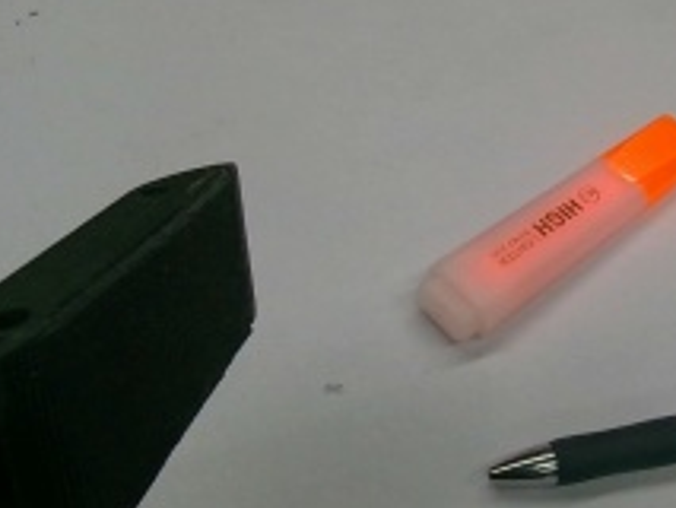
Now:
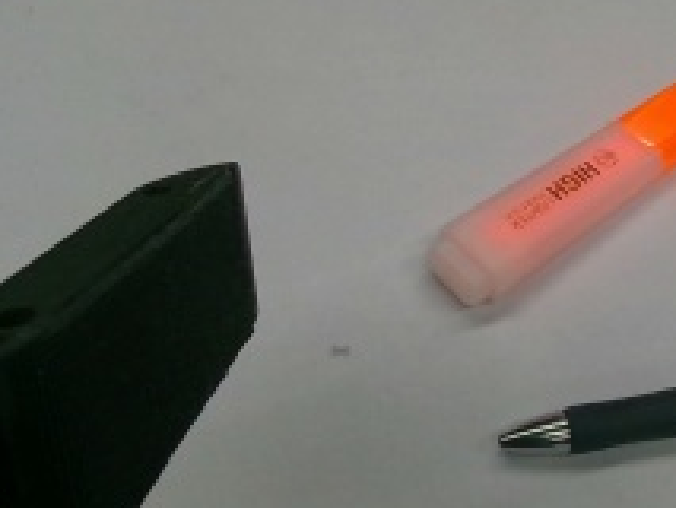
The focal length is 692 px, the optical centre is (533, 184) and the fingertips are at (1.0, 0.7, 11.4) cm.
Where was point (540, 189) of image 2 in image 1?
[526, 226]
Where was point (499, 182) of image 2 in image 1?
[486, 221]
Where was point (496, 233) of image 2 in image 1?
[484, 270]
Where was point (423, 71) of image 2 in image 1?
[413, 113]
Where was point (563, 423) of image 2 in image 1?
[551, 455]
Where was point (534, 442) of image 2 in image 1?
[524, 474]
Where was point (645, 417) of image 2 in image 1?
[629, 448]
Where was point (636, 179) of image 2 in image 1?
[619, 214]
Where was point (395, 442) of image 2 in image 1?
[386, 477]
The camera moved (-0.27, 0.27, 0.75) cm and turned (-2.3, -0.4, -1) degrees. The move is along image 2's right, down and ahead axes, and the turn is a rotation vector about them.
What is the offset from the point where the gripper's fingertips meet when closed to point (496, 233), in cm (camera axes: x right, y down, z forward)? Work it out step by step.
In image 1: (484, 270)
Lens distortion: small
With the camera's turn undone = (484, 270) rotated by (2.3, 0.4, 1) degrees = (488, 241)
Disparity in x = 488 − 496 = -8 px, too small to triangulate
Depth by eye ≈ 18.9 cm
Right of the camera = (x − centre x) × depth ÷ focal length = (496 − 533) × 18.9 ÷ 692 = -1.0 cm
Down from the camera = (y − centre y) × depth ÷ focal length = (233 − 184) × 18.9 ÷ 692 = 1.3 cm
From the fingertips = (right, down, depth) − fingertips = (-1.0, 1.3, 18.9) − (1.0, 0.7, 11.4) = (-2.0, 0.6, 7.5) cm
Between the fingers? no
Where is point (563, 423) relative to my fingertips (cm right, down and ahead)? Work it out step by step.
In image 1: (551, 455)
Lens distortion: small
With the camera's turn undone = (551, 455) rotated by (2.3, 0.4, 1) degrees = (551, 424)
Disparity in x = 551 − 563 = -12 px
Pixels from centre = 551 − 533 = 18 px
Depth = (focal length × move right − pixels from centre × move ahead) ÷ disparity = (692 × (-0.27) − 18 × 0.75) ÷ (-12) = (-186.84 − 13.5) ÷ (-12) = -200.34 ÷ (-12) = 16.7 cm
Right of the camera = (x − centre x) × depth ÷ focal length = (563 − 533) × 16.7 ÷ 692 = 0.7 cm
Down from the camera = (y − centre y) × depth ÷ focal length = (423 − 184) × 16.7 ÷ 692 = 5.8 cm
From the fingertips = (right, down, depth) − fingertips = (0.7, 5.8, 16.7) − (1.0, 0.7, 11.4) = (-0.3, 5.1, 5.3) cm
Between the fingers? no
